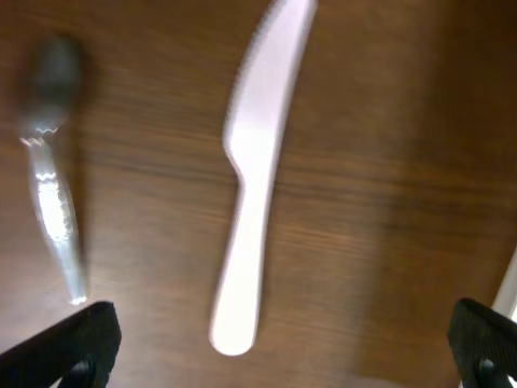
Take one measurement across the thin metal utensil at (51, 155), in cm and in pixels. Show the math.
Real size: about 10.6 cm
Edge pixels: (49, 37), (54, 257)
Size in pixels = sqrt((54 - 49)^2 + (257 - 37)^2) = 220 px
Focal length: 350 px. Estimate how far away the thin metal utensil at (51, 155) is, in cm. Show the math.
Depth = focal length * real size / size in pixels = 350 * 10.6 / 220 = 16.9 cm
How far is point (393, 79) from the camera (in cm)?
14.5
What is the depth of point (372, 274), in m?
0.17
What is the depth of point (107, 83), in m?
0.15
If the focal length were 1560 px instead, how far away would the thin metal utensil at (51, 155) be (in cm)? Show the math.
Depth = focal length * real size / size in pixels = 1560 * 10.6 / 220 = 75.2 cm
